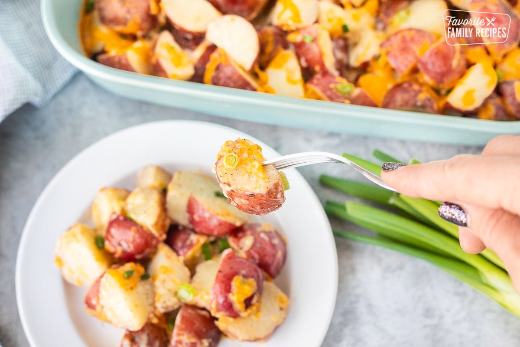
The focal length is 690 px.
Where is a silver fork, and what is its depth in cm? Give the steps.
Location: (322, 159)
Edges: (264, 161), (395, 190)
Size in the image = √((395 - 264)² + (190 - 161)²) = 134 px
Actual size ≈ 7.4 cm
Distance from the camera = focal length · actual size / size in the image = 690 · 7.4 / 134 = 38.1 cm
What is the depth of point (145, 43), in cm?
48.1
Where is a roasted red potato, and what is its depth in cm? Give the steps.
Location: (200, 203)
Edges: (168, 184), (238, 226)
Size in the image = √((238 - 168)² + (226 - 184)²) = 82 px
Actual size ≈ 5.4 cm
Distance from the camera = focal length · actual size / size in the image = 690 · 5.4 / 82 = 45.4 cm
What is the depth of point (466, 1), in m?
0.469
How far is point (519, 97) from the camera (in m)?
0.453
